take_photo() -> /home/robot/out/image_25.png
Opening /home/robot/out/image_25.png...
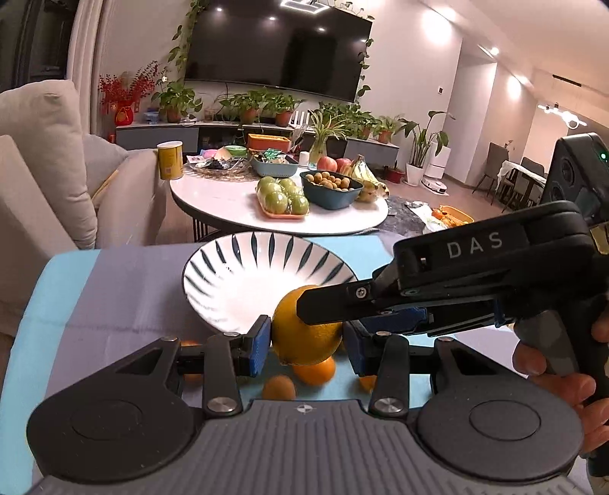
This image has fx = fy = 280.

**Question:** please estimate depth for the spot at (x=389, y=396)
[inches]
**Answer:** 2.5 inches

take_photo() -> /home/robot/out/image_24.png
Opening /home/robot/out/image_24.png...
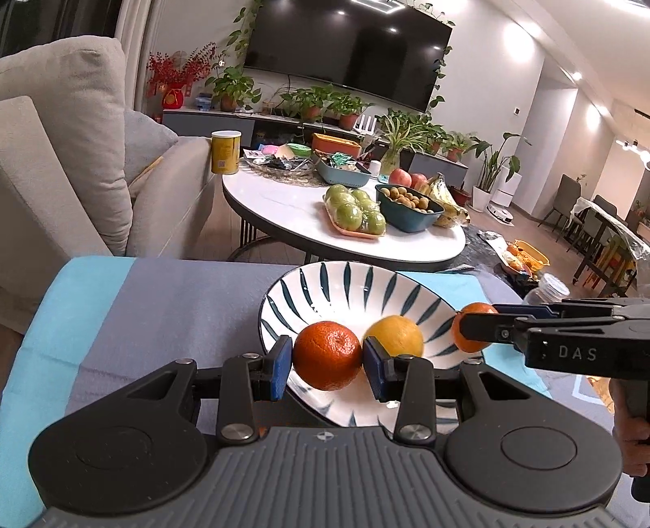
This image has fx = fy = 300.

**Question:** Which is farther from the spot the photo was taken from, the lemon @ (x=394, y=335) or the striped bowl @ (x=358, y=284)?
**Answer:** the striped bowl

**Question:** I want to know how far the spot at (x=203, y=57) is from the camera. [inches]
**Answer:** 65.8 inches

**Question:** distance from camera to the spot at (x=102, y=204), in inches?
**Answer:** 14.6 inches

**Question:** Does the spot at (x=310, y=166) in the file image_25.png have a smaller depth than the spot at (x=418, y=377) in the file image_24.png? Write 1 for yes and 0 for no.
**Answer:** 0

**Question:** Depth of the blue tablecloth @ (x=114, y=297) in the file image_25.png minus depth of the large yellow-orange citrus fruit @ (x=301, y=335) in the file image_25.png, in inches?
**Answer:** 4.5 inches

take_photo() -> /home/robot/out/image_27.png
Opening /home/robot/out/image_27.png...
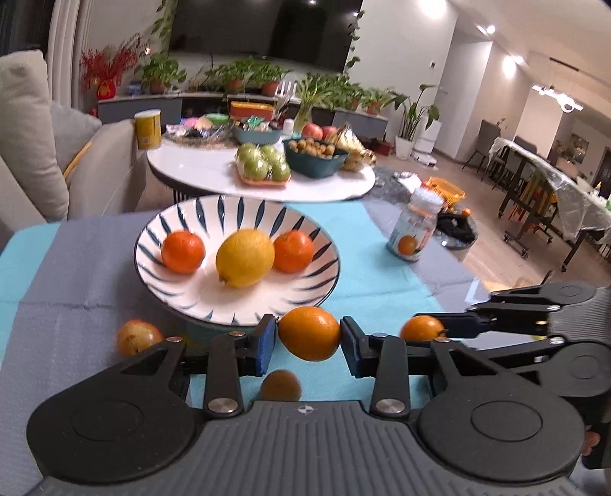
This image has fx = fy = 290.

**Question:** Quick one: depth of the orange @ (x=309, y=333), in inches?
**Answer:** 5.6 inches

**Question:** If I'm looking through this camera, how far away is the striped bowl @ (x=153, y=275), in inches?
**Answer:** 8.3 inches

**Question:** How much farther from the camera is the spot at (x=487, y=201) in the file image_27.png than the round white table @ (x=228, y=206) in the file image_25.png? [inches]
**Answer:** 81.9 inches

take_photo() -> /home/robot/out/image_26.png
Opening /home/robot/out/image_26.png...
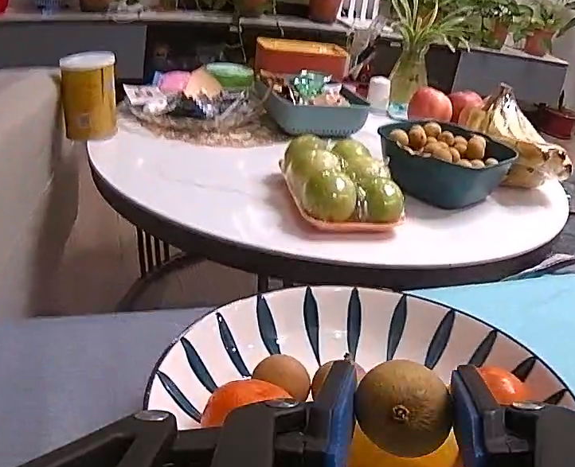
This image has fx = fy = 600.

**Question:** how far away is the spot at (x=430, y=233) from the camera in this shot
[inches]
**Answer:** 28.3 inches

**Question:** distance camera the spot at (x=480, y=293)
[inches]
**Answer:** 15.1 inches

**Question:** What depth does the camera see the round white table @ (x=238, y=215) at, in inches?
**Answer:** 27.8 inches

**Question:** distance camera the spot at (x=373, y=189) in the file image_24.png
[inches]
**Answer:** 39.9 inches

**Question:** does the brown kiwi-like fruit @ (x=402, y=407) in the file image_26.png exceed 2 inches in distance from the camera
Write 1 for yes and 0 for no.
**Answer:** 1

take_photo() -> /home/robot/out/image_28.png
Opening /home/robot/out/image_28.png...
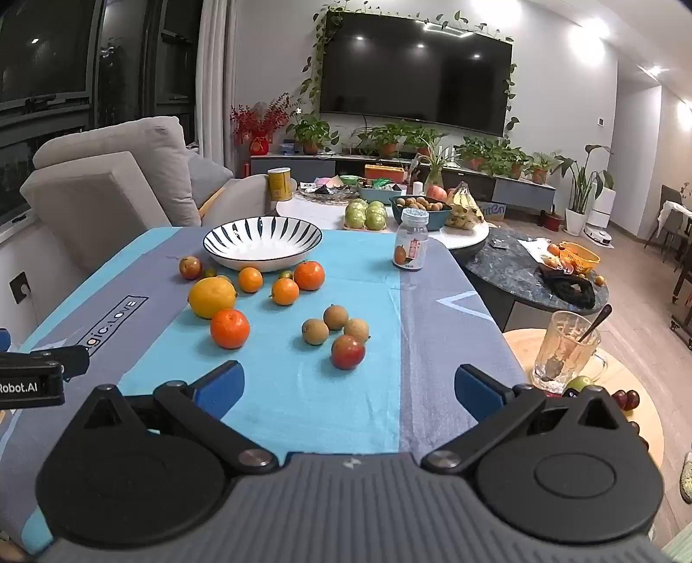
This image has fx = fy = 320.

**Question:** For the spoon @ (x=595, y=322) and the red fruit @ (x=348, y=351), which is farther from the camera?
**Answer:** the spoon

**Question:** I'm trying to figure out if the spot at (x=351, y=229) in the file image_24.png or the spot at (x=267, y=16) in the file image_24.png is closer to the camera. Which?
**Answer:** the spot at (x=351, y=229) in the file image_24.png

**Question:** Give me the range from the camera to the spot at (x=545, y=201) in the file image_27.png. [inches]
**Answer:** 79.9 inches

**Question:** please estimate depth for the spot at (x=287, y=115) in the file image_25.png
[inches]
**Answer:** 91.9 inches

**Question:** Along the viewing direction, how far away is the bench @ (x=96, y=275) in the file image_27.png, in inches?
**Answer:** 8.6 inches

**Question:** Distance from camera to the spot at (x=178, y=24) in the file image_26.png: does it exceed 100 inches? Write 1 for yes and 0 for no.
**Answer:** 0

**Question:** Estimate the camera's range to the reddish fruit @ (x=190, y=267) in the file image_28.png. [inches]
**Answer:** 15.9 inches

